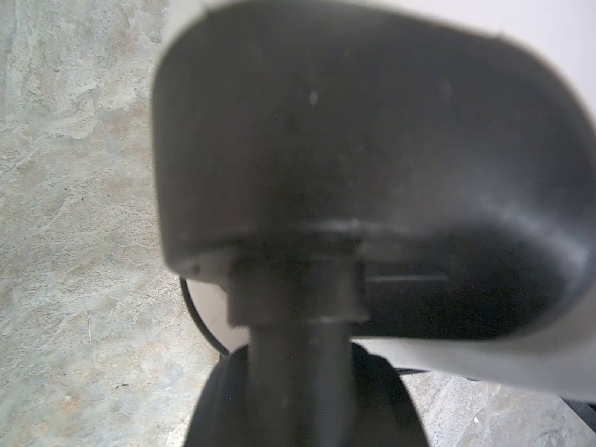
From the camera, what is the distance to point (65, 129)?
0.776 feet

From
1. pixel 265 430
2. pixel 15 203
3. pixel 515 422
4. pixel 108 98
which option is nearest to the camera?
pixel 265 430

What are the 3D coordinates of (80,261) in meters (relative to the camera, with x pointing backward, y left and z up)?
(-0.217, 0.191, -0.031)

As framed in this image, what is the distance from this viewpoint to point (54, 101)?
239mm

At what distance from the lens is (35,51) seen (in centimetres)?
24.5

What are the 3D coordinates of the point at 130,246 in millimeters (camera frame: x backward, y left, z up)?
(-229, 155, -20)

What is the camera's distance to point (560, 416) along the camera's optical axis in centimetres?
30.9

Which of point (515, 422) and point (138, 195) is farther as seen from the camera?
point (515, 422)

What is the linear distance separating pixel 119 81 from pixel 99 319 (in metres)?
0.217

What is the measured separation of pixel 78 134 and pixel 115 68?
2.94 inches

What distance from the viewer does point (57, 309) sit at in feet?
0.676

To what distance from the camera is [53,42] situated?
0.821ft

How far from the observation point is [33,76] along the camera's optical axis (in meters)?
0.240

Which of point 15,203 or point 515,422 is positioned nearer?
point 15,203

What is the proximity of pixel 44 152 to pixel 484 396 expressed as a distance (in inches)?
20.45

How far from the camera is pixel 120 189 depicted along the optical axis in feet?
0.778

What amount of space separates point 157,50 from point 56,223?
7.55 inches

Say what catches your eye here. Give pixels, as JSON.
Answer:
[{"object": "blurred black rounded wheel housing", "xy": [374, 155]}]
